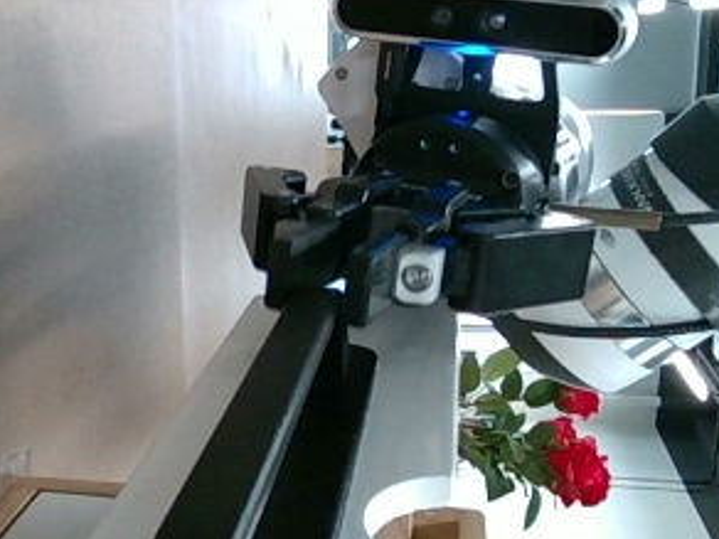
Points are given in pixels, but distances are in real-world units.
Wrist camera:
how far apart the spot at (60, 109) and the spot at (680, 303)
Reply in plain English. Straight-line distance, the spot at (60, 109) to the spot at (680, 303): 30.2 cm.
Where along the depth axis is the handle near (269, 419), counting from the camera? Use a full sentence. From the lens, the handle near (269, 419) is about 19.2 cm away.
Estimate depth: the spot at (400, 119). Use a full sentence. The spot at (400, 119) lies at roughly 35.4 cm from the camera.
The spot at (60, 109) and the spot at (318, 259): which one is nearer to the camera? Use a full sentence. Depth-wise, of the spot at (60, 109) and the spot at (318, 259), the nearer is the spot at (318, 259).
